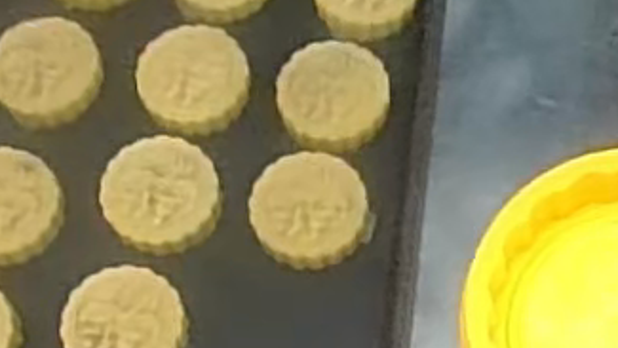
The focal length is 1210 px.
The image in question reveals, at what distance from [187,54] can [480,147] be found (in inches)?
7.60

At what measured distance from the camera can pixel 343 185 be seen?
713mm

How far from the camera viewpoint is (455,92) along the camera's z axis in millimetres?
778

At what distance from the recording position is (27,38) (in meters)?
0.782

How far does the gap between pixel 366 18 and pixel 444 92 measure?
70 mm

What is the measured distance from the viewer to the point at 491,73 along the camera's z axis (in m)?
0.785

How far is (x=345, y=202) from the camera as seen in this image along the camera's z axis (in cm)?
70.9

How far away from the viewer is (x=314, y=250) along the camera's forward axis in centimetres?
70.5

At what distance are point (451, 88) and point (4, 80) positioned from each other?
0.284m

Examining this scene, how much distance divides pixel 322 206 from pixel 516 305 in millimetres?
415

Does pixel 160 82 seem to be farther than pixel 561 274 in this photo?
Yes

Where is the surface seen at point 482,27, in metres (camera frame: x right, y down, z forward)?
(0.116, -0.098, 0.809)

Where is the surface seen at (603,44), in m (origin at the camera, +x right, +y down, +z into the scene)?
(0.193, -0.085, 0.787)

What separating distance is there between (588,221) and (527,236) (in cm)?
1.8

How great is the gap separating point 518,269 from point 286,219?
1.360 ft

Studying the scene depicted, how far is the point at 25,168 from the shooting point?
2.436 feet

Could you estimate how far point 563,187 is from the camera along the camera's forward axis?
0.293 m

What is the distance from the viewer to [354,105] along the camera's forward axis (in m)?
0.748

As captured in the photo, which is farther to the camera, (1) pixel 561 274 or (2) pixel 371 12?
(2) pixel 371 12

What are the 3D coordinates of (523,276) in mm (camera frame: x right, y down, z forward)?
(54, 26, 302)
